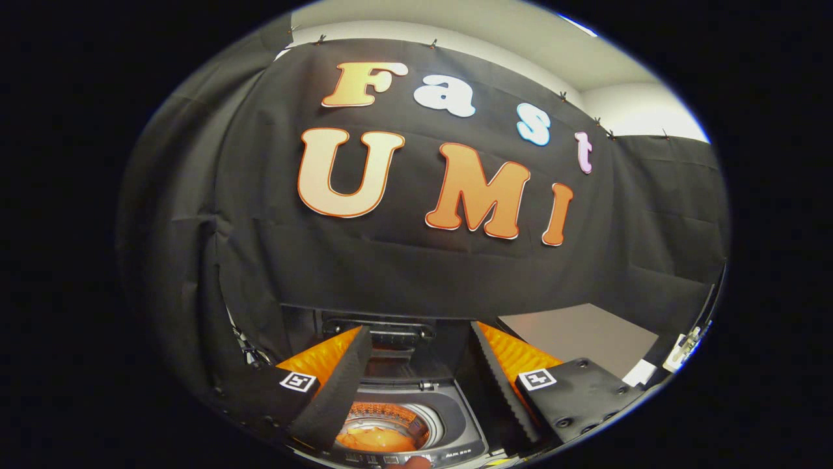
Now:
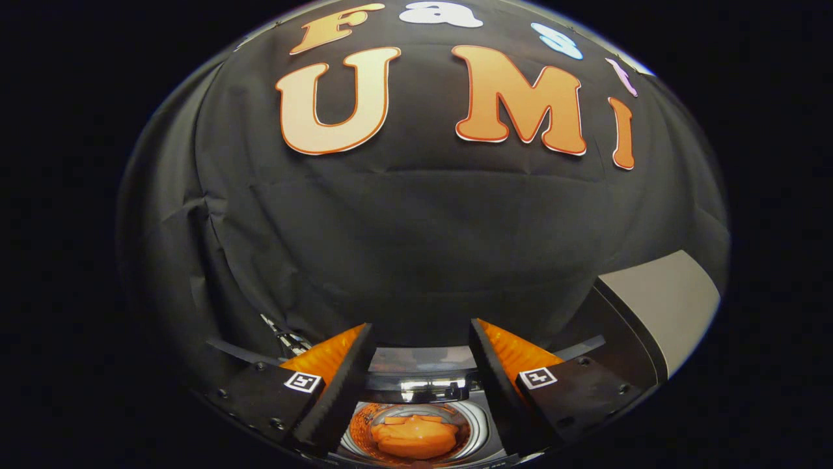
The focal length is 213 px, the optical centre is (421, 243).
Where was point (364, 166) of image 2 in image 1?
[356, 232]
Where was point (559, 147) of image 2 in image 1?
[496, 233]
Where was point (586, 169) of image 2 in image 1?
[515, 249]
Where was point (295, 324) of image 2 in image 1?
[264, 343]
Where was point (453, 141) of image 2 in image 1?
[422, 226]
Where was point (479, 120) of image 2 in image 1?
[442, 212]
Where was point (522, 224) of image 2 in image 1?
[460, 287]
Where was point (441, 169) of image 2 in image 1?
[408, 244]
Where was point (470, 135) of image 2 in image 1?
[434, 224]
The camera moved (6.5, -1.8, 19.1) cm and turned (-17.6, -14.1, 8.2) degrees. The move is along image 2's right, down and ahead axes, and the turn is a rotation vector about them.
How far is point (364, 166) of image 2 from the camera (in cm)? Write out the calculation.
Same point in image 1: (356, 232)
Lens distortion: too large to triangulate
Depth by eye ≈ 44.3 cm
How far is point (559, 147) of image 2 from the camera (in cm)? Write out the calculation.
Same point in image 1: (496, 233)
Lens distortion: too large to triangulate
Depth by eye ≈ 40.0 cm
